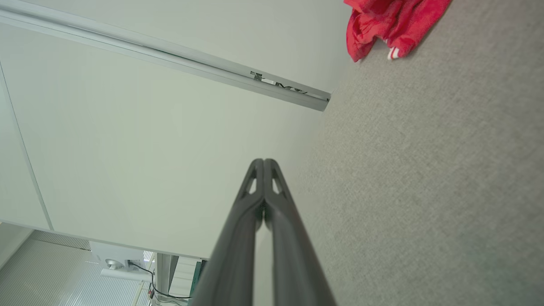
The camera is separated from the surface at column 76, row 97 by 0.677 m.
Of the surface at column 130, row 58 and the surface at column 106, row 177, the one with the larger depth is the surface at column 106, row 177.
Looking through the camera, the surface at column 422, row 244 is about 0.159 m away.
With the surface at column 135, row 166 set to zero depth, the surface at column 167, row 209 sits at 0.141 m.
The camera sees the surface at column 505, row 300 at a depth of 0.108 m.
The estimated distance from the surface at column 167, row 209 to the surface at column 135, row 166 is 0.252 m.
